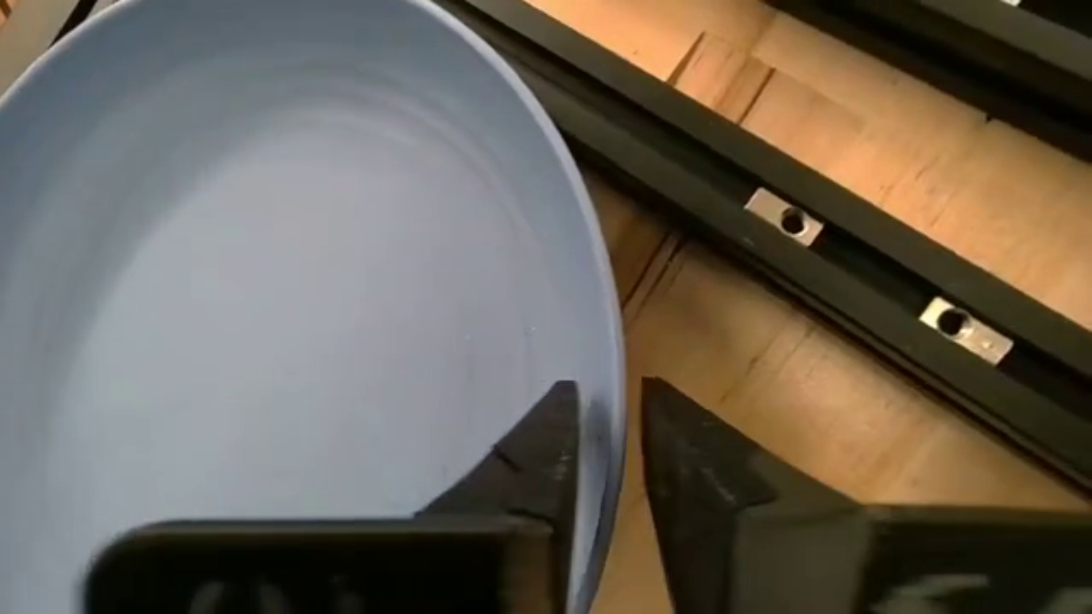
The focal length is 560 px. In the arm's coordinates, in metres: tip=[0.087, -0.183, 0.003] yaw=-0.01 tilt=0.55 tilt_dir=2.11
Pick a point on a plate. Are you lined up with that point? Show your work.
Plate: at (292, 256)
Going straight down, the gripper lands at: (610, 403)
Gap right in the picture ≈ -0.092 m
Gap up in the picture ≈ 0.037 m
Picture right, in the arm's axes = (cos(yaw), sin(yaw)) = (cos(-0.01), sin(-0.01)) = (1.000, -0.010)
Picture up, in the arm's axes = (-sin(yaw), cos(yaw)) = (0.010, 1.000)
Move = gap right × picture right + gap up × picture up = -0.092 × (1.000, -0.010) + 0.037 × (0.010, 1.000) = (-0.092, 0.038) m
Goal = tip + move = (0.087, -0.183) + (-0.092, 0.038) = (-0.005, -0.145) m
Length of the move = √((-0.092)² + 0.038²) = 0.100 m
Lined up (within 0.02 m)? 0.100 ≥ 0.02, so no
